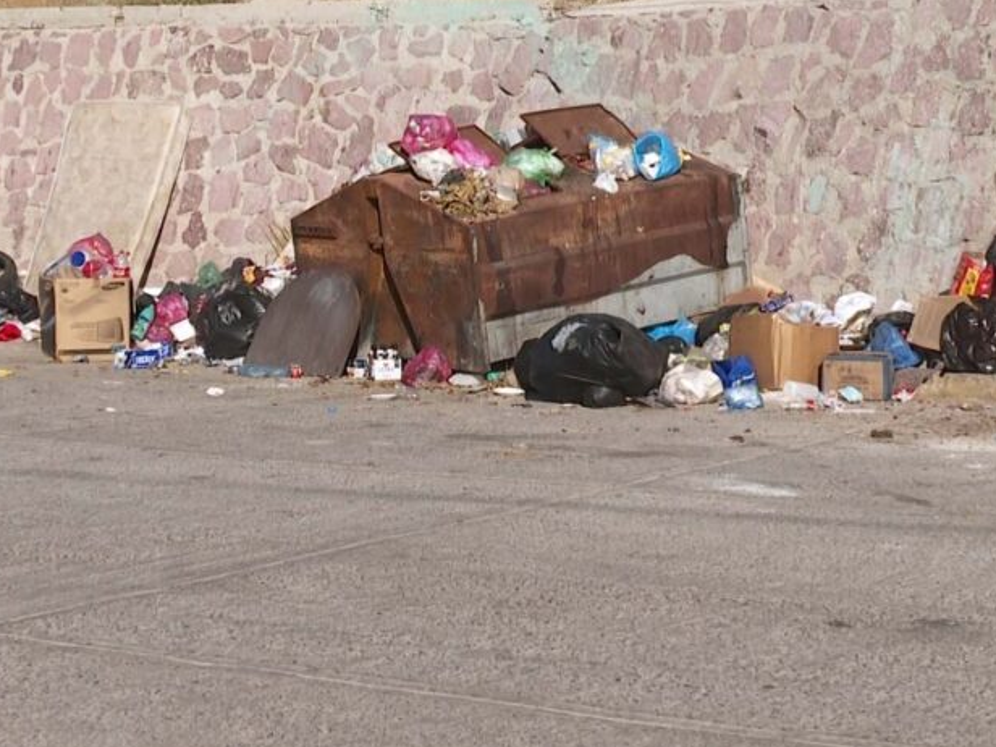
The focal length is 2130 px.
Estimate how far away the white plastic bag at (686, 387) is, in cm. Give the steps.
Edges: (657, 390), (723, 389)
Real span ≈ 38.6 cm
Span in pixels = √((723 - 657)² + (390 - 389)²) = 66 px
Depth = focal length · real span / span in pixels = 2130 · 38.6 / 66 = 1245.7 cm
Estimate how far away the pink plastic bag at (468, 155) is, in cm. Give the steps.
Edges: (456, 136), (488, 168)
Real span ≈ 31.0 cm
Span in pixels = √((488 - 456)² + (168 - 136)²) = 45 px
Depth = focal length · real span / span in pixels = 2130 · 31.0 / 45 = 1467.3 cm
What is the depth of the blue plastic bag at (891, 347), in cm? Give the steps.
Edges: (870, 328), (921, 364)
Real span ≈ 37.7 cm
Span in pixels = √((921 - 870)² + (364 - 328)²) = 62 px
Depth = focal length · real span / span in pixels = 2130 · 37.7 / 62 = 1295.2 cm
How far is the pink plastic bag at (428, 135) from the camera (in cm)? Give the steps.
Edges: (401, 135), (458, 135)
Real span ≈ 38.9 cm
Span in pixels = 458 - 401 = 57 px
Depth = focal length · real span / span in pixels = 2130 · 38.9 / 57 = 1453.6 cm
